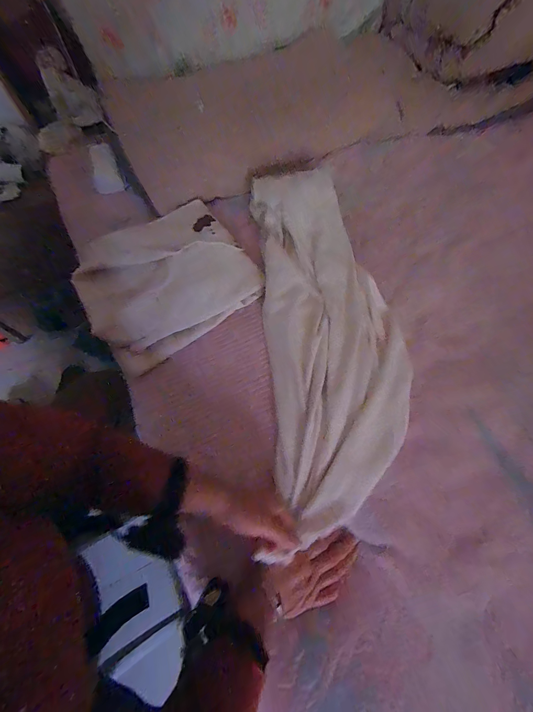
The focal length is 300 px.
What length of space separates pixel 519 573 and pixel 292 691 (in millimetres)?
349

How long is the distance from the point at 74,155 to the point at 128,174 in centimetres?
14.8

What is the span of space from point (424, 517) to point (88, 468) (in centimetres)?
51.7

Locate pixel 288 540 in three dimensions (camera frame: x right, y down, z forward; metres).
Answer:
(0.031, 0.253, 0.411)

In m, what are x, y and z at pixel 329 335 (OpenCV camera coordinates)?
(0.113, -0.037, 0.536)

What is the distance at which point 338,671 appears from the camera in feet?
1.264

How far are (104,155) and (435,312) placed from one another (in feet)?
2.812

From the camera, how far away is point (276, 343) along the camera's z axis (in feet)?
1.850

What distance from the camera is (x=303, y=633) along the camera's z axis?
15.95 inches

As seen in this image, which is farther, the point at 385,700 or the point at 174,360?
the point at 174,360

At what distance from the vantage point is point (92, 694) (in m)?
0.318

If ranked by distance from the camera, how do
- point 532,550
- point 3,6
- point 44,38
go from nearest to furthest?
point 532,550, point 3,6, point 44,38

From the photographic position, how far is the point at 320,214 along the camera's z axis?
0.653 m

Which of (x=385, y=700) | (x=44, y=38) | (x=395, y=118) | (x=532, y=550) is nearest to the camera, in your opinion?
(x=385, y=700)

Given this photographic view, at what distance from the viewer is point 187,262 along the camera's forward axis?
61.0 centimetres

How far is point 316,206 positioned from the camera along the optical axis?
2.162 ft

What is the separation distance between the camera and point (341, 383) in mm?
507

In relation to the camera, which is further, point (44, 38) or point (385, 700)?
point (44, 38)

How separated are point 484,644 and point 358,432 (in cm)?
30.3

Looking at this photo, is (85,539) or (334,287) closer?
(85,539)

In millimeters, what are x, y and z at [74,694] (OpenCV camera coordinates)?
(-203, 357, 316)

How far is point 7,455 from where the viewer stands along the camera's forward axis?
1.383 ft

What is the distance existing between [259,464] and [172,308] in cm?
33.5
